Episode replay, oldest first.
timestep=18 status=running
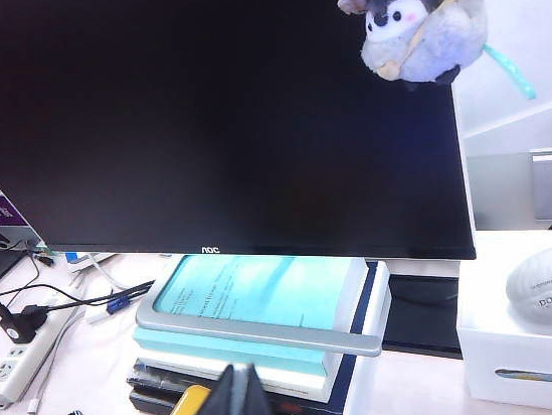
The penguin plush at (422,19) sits 206 millimetres from the camera.
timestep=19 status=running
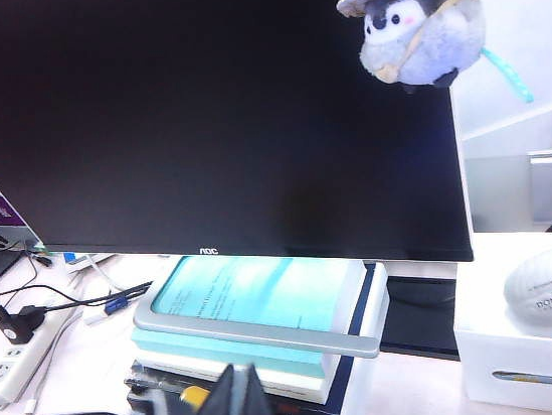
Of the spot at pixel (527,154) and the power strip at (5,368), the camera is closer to the spot at pixel (527,154).
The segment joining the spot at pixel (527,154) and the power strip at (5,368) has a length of 763 millimetres.
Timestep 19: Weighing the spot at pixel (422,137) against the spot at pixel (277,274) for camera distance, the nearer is the spot at pixel (422,137).
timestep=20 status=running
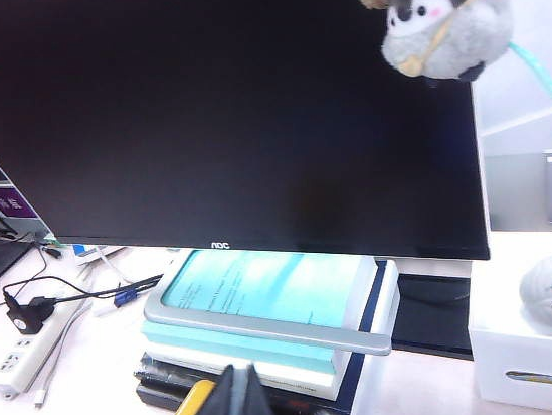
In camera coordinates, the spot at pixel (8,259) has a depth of 994 millimetres.
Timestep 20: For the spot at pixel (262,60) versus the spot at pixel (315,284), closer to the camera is the spot at pixel (262,60).
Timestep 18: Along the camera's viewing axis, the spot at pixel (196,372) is 546 millimetres out.
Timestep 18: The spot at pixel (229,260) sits 615 millimetres from the camera.
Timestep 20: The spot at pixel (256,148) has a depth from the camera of 377 millimetres.
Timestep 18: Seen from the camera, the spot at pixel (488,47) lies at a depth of 218 millimetres.
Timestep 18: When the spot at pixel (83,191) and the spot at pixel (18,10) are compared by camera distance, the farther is the spot at pixel (83,191).
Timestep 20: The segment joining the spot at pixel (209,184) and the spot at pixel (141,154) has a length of 72 millimetres.
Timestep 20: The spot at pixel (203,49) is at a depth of 329 millimetres.
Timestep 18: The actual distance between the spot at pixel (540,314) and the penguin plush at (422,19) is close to 279 millimetres.
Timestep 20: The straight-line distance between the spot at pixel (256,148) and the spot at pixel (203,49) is 89 millimetres.
